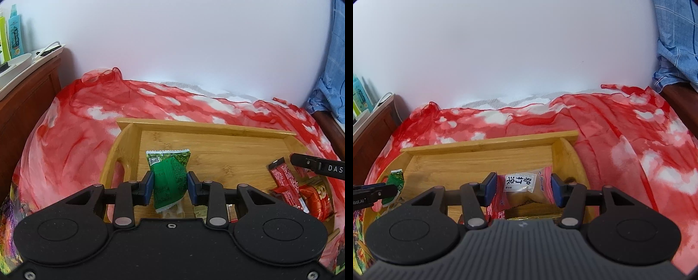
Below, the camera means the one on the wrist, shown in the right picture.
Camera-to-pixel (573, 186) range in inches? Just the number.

3.7

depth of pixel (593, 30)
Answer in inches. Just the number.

13.1

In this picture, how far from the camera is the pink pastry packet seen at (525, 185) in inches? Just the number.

5.1

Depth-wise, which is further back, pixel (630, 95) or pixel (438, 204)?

pixel (630, 95)

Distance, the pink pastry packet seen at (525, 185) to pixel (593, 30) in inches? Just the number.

16.9

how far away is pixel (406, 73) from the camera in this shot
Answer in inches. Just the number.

17.3

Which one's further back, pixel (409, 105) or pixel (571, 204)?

pixel (409, 105)

